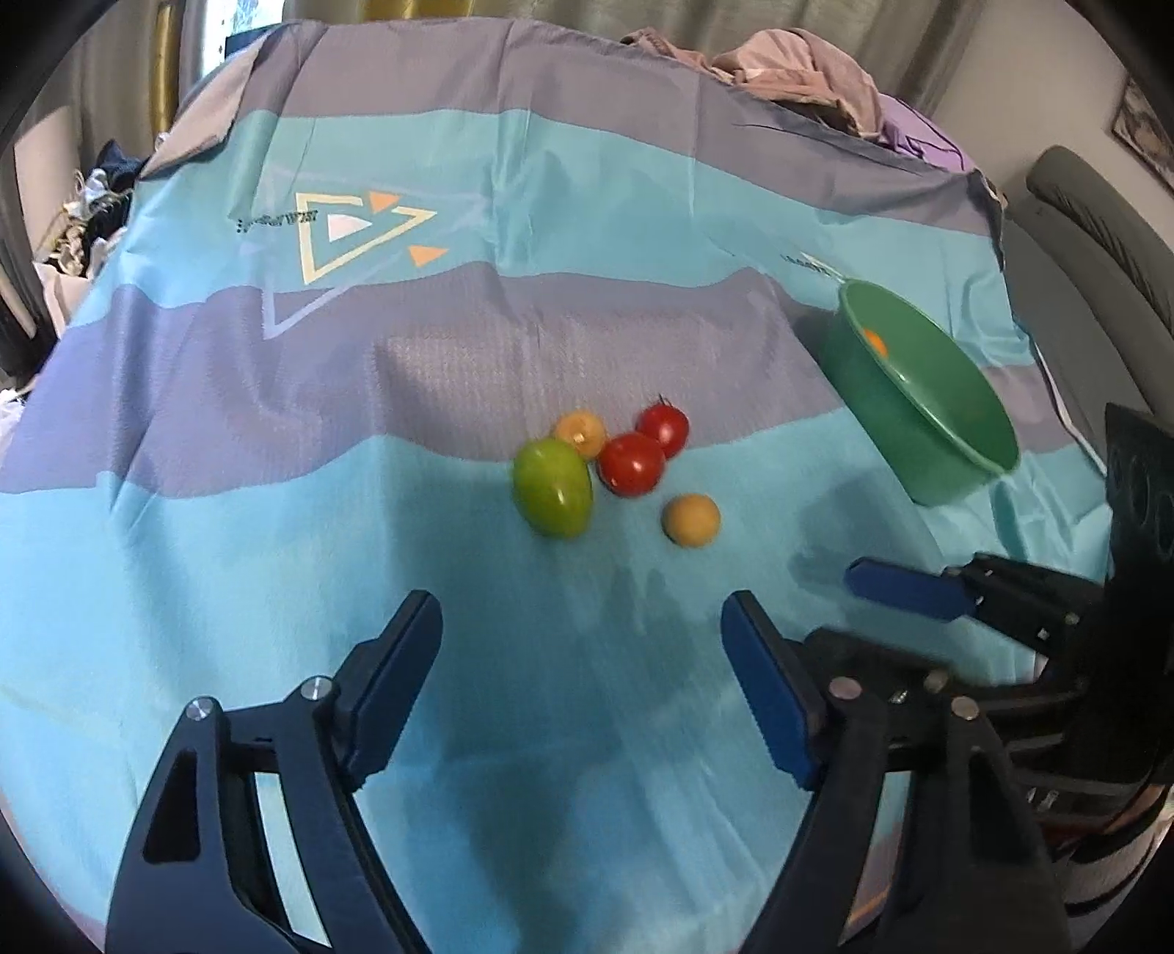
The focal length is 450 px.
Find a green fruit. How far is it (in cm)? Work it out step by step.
Location: (552, 478)
Edges: (552, 438), (552, 536)
Size in the image = 536 − 438 = 98 px
Actual size ≈ 4.1 cm
Depth = focal length × actual size / size in the image = 450 × 4.1 / 98 = 18.8 cm
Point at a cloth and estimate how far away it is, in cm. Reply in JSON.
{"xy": [434, 240], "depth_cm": 30.5}
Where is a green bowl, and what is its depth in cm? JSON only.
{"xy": [968, 448], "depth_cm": 20.2}
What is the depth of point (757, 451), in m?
0.250
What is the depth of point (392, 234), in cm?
30.0
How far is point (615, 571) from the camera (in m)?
0.195
